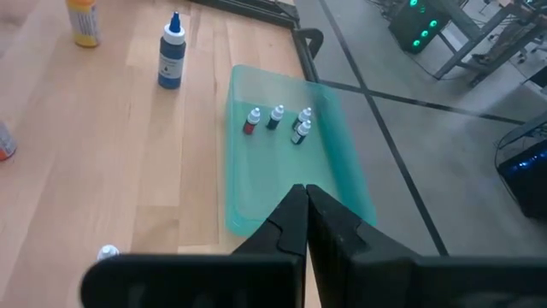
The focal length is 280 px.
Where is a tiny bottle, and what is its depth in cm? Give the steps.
Pixel: (276, 115)
Edge pixels: (269, 129), (281, 104)
Apparent size = sqrt((281 - 269)^2 + (129 - 104)^2) = 28 px
Real size ≈ 4.6 cm
Distance from the camera = focal length * real size / apparent size = 280 * 4.6 / 28 = 46.0 cm
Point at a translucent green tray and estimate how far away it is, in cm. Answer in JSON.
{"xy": [270, 163], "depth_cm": 42.4}
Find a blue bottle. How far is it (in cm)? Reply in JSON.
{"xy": [172, 42], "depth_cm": 37.9}
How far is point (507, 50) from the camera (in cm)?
312.5
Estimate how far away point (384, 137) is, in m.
2.107
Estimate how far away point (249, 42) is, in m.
0.596
